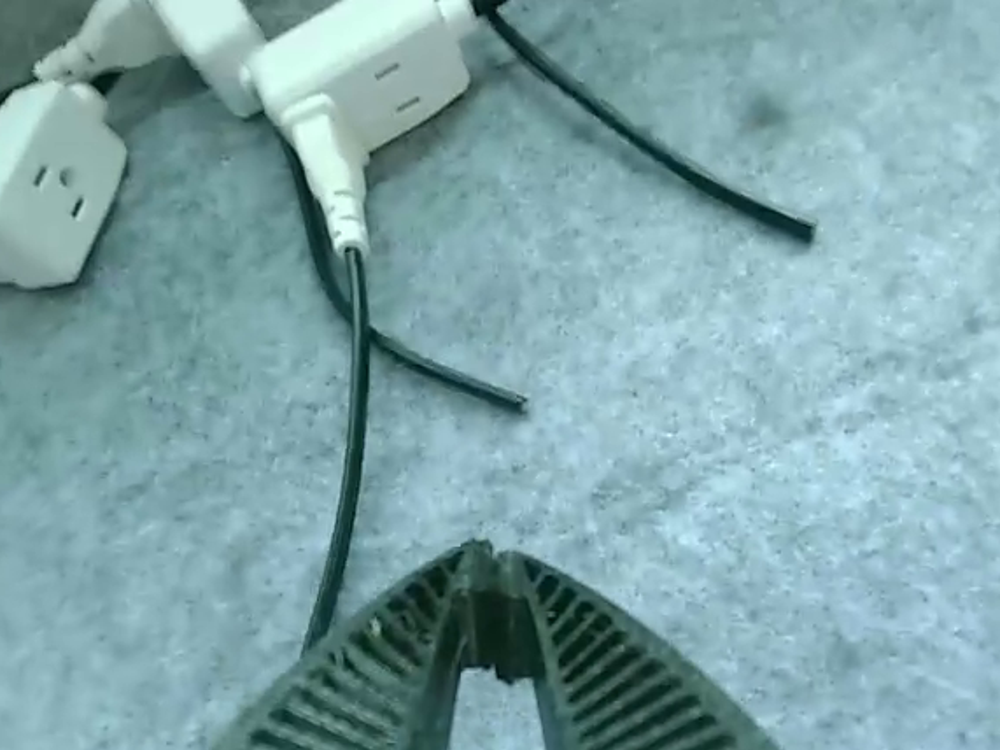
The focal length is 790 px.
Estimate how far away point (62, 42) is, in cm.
26.6
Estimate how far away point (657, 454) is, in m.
0.164
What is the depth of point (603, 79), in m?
0.208
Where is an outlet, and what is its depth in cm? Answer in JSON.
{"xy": [51, 153], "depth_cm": 20.1}
